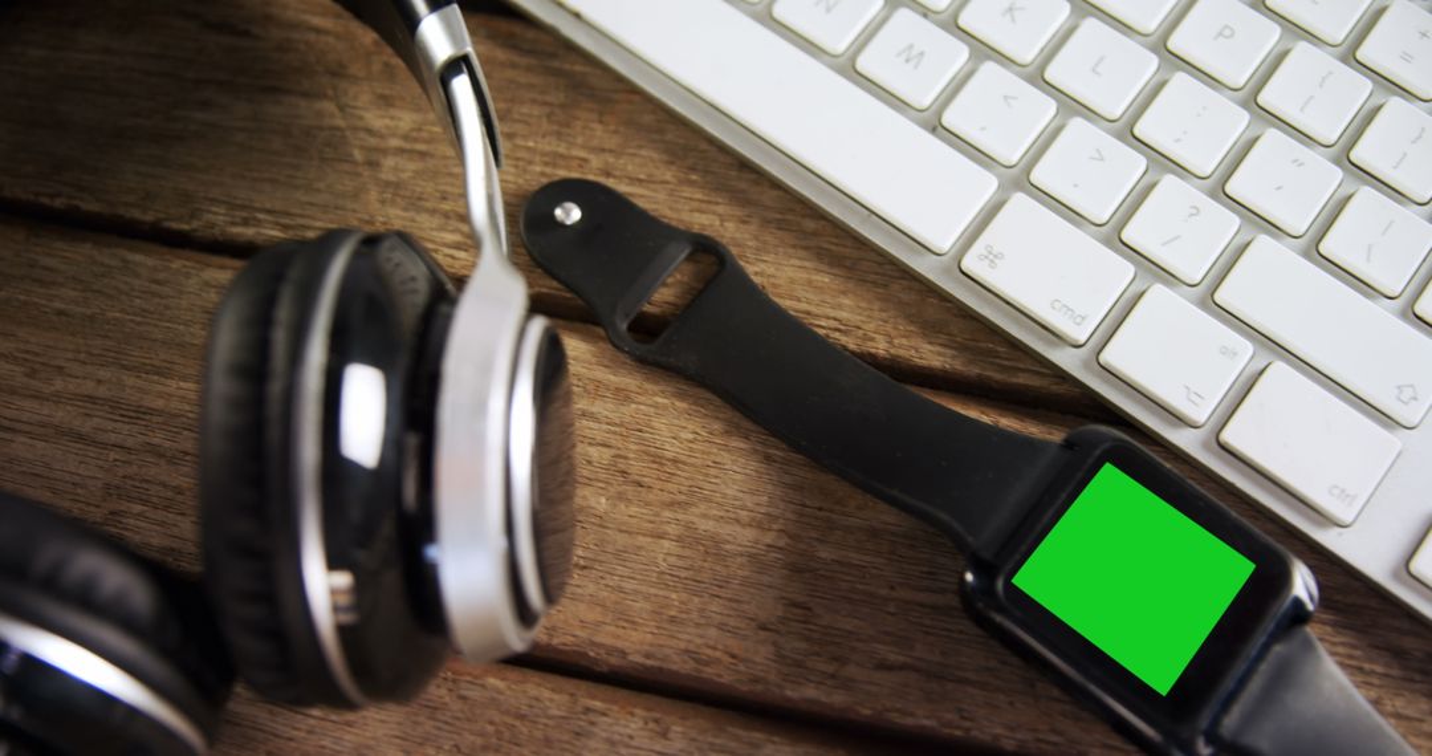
**the ctrl key at (1310,443) vs the chrome accent on headphone at (480,414), which is bigger irl**
The chrome accent on headphone

**The black watch strap at (788,368): how long? Report lengths in centimetres.**
Around 9.9 cm

**For the black watch strap at (788,368) and the chrome accent on headphone at (480,414), which is farther from the camera?**
The black watch strap

**how long is the thing, the keyboard key at (1048,269)
Report lengths in centimetres.**
Around 2.5 cm

